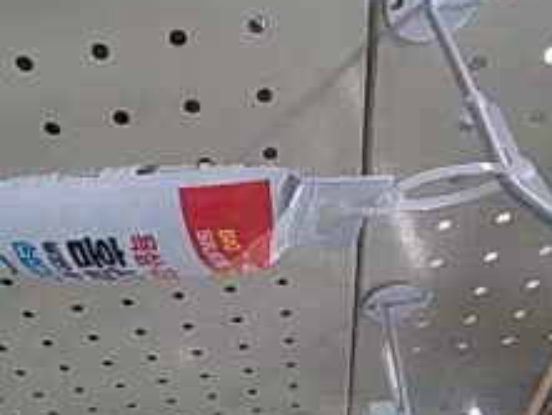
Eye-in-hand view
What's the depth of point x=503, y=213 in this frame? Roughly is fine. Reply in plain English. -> The distance from the camera to point x=503, y=213 is 0.28 m.
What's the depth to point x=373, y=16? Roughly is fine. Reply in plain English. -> The scene depth at point x=373, y=16 is 0.20 m.
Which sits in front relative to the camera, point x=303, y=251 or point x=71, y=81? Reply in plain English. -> Weighing point x=303, y=251 against point x=71, y=81 for camera distance, the nearer is point x=71, y=81.
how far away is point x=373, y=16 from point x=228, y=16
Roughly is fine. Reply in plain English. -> A straight line from point x=228, y=16 to point x=373, y=16 would be 0.05 m long.
